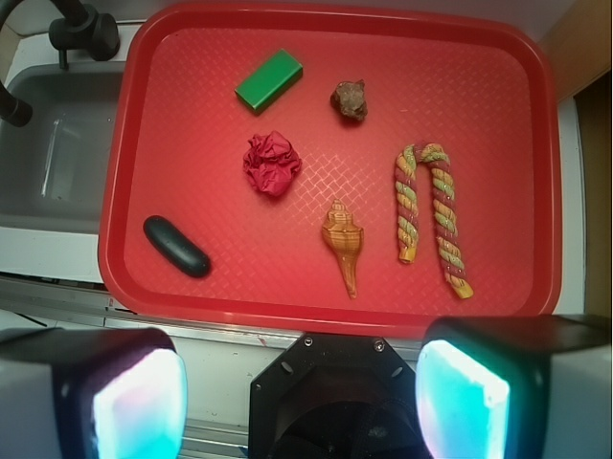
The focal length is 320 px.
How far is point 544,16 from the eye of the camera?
0.27 meters

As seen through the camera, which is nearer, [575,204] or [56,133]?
[575,204]

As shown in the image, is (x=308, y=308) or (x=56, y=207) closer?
(x=308, y=308)

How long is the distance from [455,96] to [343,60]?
115mm

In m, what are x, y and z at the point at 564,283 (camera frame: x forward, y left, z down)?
(0.281, -0.262, 0.047)

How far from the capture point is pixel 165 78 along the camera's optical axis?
31.0 centimetres

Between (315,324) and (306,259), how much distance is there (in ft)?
0.19

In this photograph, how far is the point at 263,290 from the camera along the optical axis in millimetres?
287

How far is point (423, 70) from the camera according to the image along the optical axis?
30.3 centimetres

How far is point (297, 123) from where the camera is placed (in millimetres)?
301

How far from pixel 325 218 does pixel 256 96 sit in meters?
0.13

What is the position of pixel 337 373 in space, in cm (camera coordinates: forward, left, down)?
(24.4, -3.6, 10.9)

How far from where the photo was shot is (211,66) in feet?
1.02

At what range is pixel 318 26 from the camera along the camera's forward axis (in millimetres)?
307

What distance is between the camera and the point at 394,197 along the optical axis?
0.957 ft

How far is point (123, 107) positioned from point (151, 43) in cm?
7.7

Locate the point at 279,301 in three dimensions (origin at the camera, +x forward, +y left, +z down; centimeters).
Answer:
(28.6, 1.1, 6.1)

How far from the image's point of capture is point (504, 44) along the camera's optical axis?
29.9cm

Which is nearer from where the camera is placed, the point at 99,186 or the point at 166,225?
the point at 166,225

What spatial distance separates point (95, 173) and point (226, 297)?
20.9 cm

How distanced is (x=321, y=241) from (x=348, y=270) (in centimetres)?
3.6
